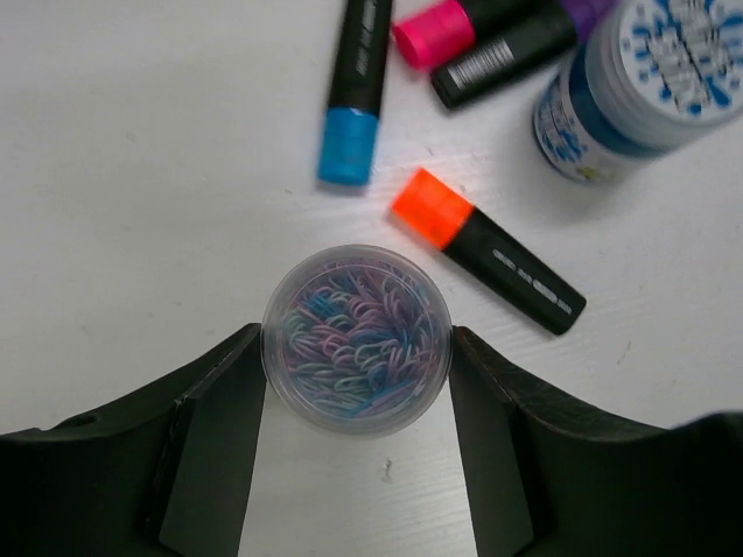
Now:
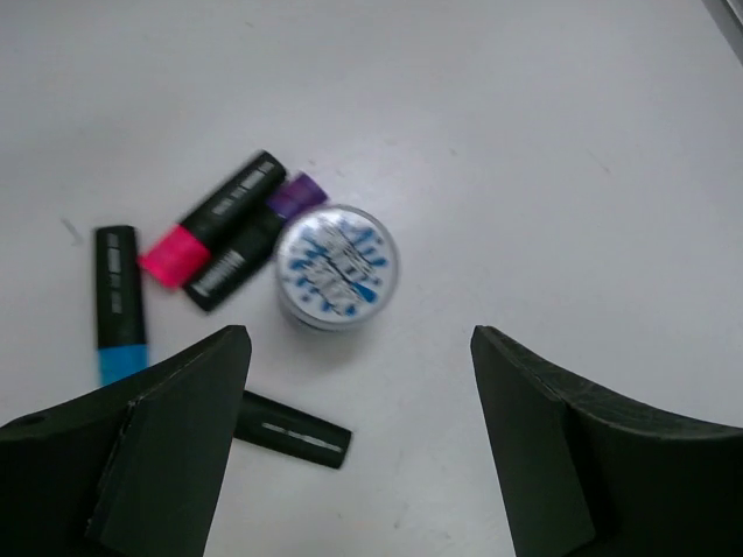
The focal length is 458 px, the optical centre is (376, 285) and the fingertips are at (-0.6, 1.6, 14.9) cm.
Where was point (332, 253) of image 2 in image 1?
[687, 30]
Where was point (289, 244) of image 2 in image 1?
[637, 4]
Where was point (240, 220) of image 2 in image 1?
[523, 9]
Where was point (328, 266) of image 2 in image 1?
[678, 45]
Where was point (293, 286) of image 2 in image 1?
[631, 55]
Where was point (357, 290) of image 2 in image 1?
[707, 88]
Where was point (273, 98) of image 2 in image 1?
out of view
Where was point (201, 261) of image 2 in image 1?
[462, 47]
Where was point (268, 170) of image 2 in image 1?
out of view
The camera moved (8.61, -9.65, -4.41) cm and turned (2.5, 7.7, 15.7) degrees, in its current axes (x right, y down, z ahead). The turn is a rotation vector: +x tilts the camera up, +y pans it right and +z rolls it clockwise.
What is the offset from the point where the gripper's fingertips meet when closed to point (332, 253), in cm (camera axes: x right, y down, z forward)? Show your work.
Match in image 1: (687, 30)
Lens distortion: small
With the camera's turn undone = (687, 30) rotated by (-2.5, -7.7, -15.7) degrees = (530, 12)
Shift in y = 12 − 253 = -241 px
Pixels from centre = 12 − 285 = -273 px
Depth = (focal length × move down − pixels from centre × move ahead) / shift = (458 × (-9.65) − (-273) × (-4.41)) / (-241) = (-4419.7 − 1203.93) / (-241) = -5623.63 / (-241) = 23.3 cm
Right of the camera = (x − centre x) × depth / focal length = (332 − 376) × 23.3 / 458 = -2.2 cm
Down from the camera = (y − centre y) × depth / focal length = (253 − 285) × 23.3 / 458 = -1.6 cm
From the fingertips = (right, down, depth) − fingertips = (-2.2, -1.6, 23.3) − (-0.6, 1.6, 14.9) = (-1.6, -3.2, 8.4) cm
Between the fingers? no
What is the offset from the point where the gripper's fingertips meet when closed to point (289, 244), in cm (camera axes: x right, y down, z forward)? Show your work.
Match in image 1: (637, 4)
Lens distortion: small
With the camera's turn undone = (637, 4) rotated by (-2.5, -7.7, -15.7) degrees = (482, -3)
Shift in y = -3 − 244 = -247 px
Pixels from centre = -3 − 285 = -288 px
Depth = (focal length × move down − pixels from centre × move ahead) / shift = (458 × (-9.65) − (-288) × (-4.41)) / (-247) = (-4419.7 − 1270.08) / (-247) = -5689.78 / (-247) = 23.0 cm
Right of the camera = (x − centre x) × depth / focal length = (289 − 376) × 23.0 / 458 = -4.4 cm
Down from the camera = (y − centre y) × depth / focal length = (244 − 285) × 23.0 / 458 = -2.1 cm
From the fingertips = (right, down, depth) − fingertips = (-4.4, -2.1, 23.0) − (-0.6, 1.6, 14.9) = (-3.8, -3.7, 8.1) cm
Between the fingers? no
